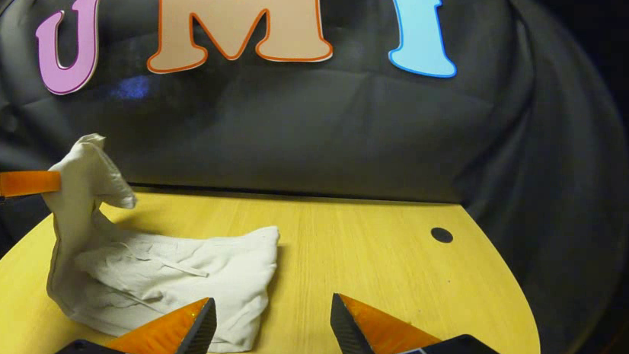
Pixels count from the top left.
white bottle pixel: white bottle not found
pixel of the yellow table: (361, 255)
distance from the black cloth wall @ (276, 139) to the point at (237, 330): 0.394 m
